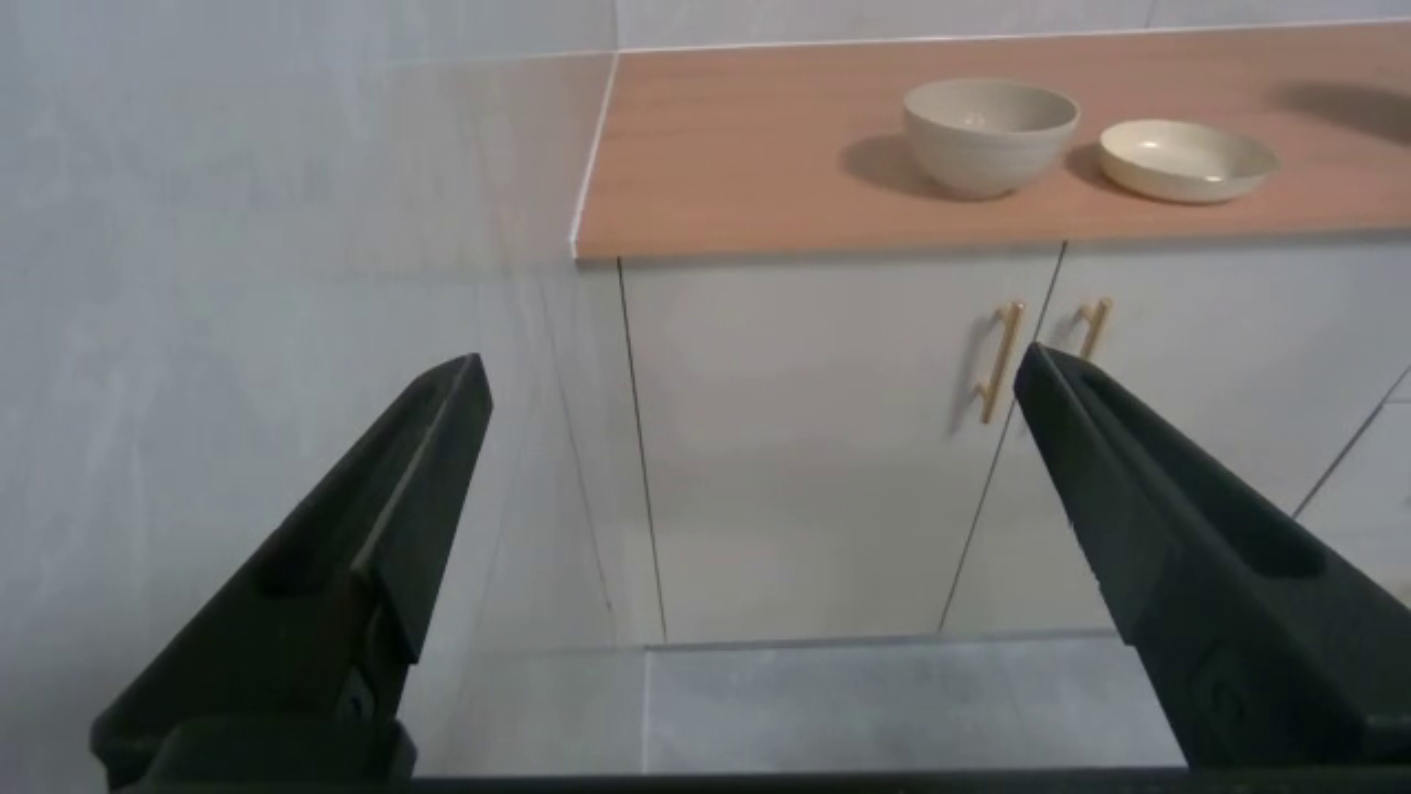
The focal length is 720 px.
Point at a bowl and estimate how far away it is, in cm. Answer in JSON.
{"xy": [1182, 177], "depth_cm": 58.2}
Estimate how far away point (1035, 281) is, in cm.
63.2
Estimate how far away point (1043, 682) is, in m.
1.063
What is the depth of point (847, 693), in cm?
107.2
